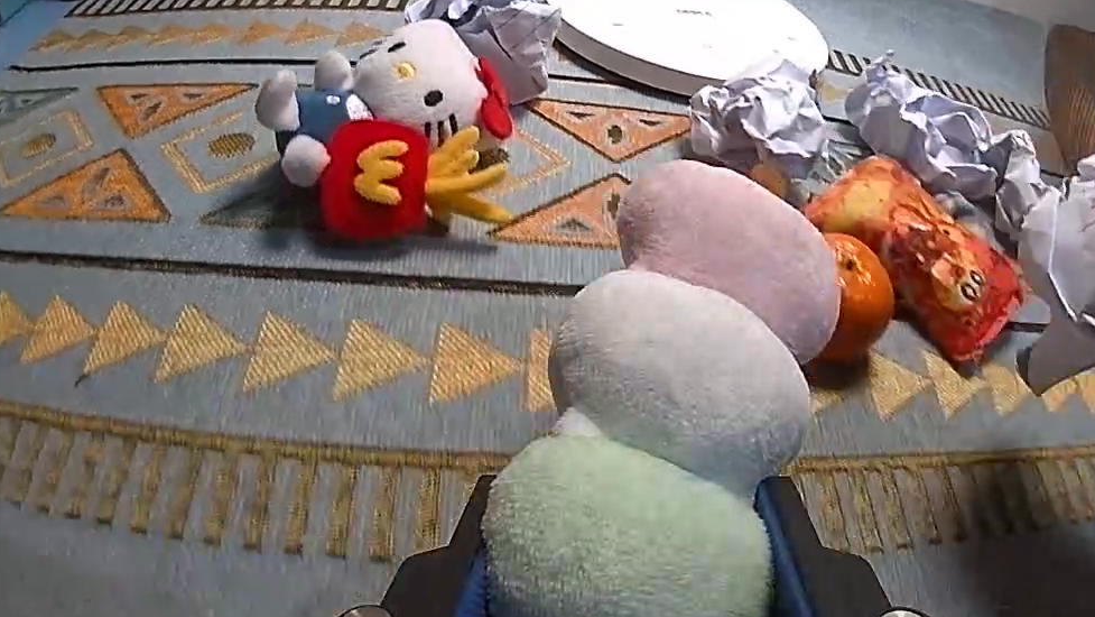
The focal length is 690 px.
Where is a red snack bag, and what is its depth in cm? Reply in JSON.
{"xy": [958, 284], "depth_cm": 22.0}
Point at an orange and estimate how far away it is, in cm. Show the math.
Pixel: (864, 289)
Edges: (855, 360), (860, 241)
Span in pixels = sqrt((860 - 855)**2 + (360 - 241)**2) = 119 px
True span ~ 3.6 cm
Depth = focal length * true span / span in pixels = 690 * 3.6 / 119 = 20.9 cm
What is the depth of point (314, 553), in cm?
14.0
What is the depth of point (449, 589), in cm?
8.3
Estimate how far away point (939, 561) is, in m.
0.171
